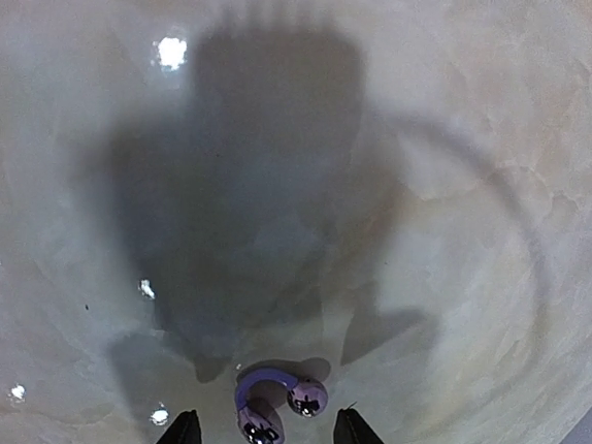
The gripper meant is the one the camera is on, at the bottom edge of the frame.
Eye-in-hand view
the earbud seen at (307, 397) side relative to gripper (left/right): right
